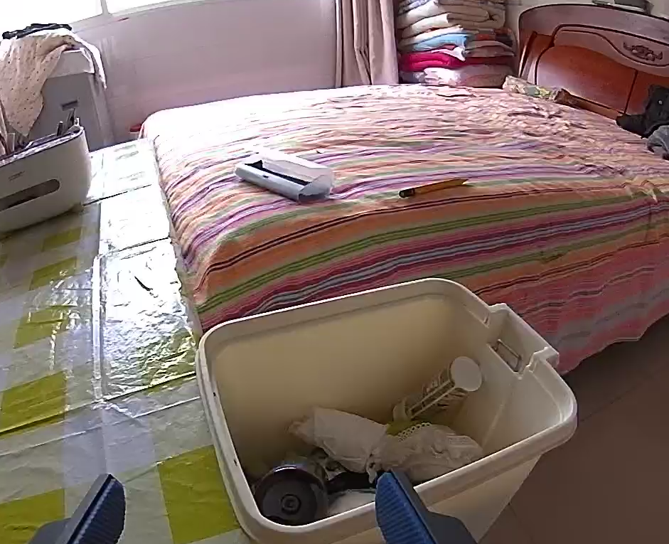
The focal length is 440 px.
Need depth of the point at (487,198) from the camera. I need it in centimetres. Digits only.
56.8
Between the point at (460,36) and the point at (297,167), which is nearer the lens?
point at (297,167)
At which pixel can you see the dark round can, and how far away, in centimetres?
(289,496), 21.7cm
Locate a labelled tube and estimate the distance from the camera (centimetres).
(442,389), 32.8cm
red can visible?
no
